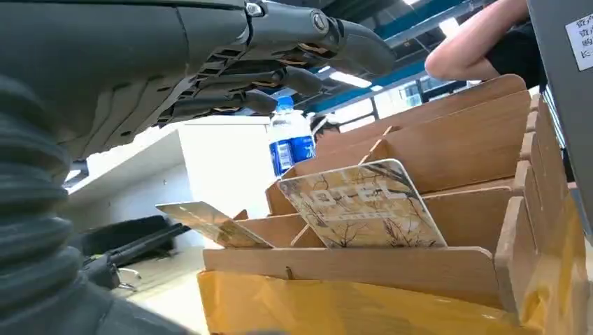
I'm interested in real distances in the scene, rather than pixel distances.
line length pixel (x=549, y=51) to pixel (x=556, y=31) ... 1 cm
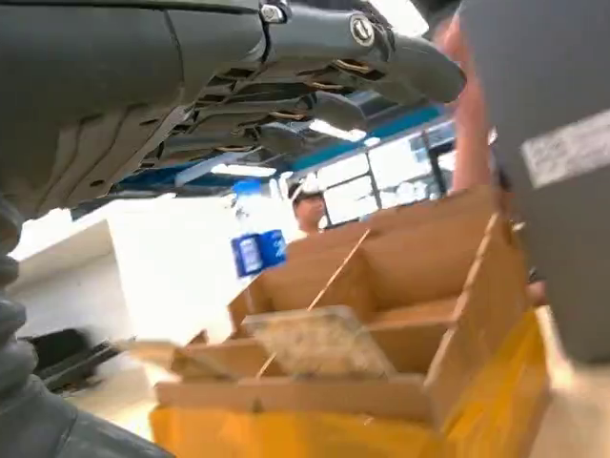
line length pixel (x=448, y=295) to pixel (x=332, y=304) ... 8 cm
